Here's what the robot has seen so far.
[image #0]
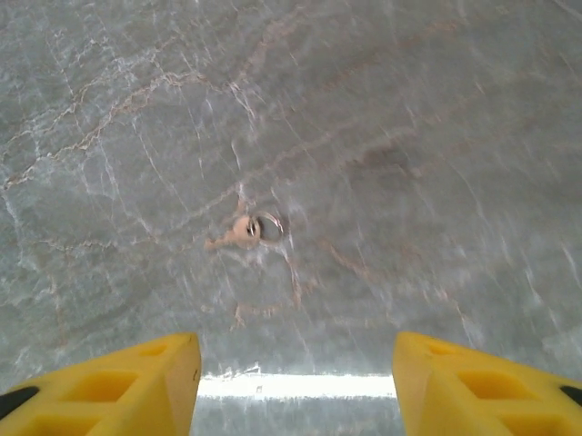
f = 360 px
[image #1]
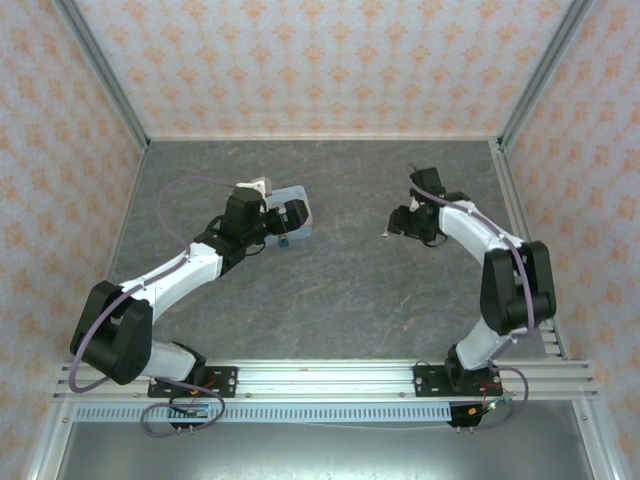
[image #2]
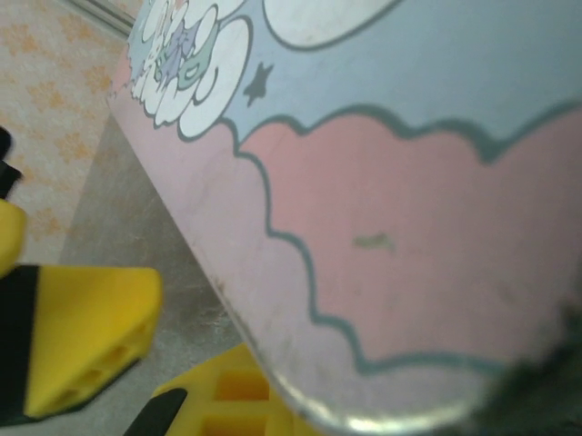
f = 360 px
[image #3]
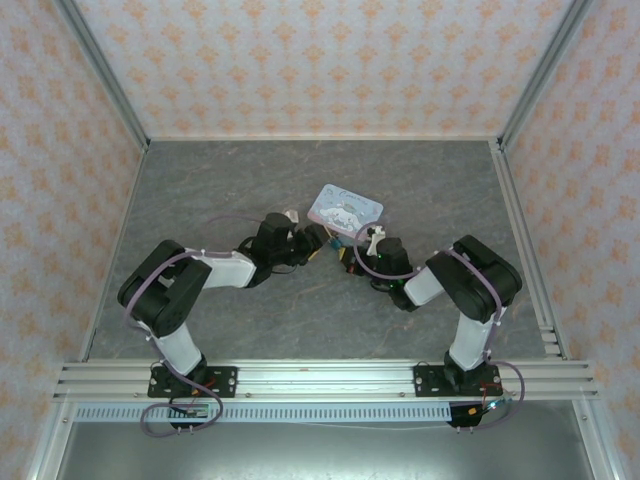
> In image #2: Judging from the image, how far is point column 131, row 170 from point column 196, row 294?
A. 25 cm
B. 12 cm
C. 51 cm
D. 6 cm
A. 25 cm
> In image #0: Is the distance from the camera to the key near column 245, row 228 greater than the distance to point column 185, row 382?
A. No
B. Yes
B. Yes
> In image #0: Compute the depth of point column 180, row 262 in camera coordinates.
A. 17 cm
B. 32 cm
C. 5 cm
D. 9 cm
A. 17 cm
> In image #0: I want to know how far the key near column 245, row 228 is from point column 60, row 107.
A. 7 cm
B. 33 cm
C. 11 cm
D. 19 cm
C. 11 cm
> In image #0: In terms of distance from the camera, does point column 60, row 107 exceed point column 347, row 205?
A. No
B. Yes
B. Yes
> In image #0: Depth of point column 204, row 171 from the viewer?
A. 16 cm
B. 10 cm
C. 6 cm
A. 16 cm
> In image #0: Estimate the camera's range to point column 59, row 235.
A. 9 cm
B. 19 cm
B. 19 cm
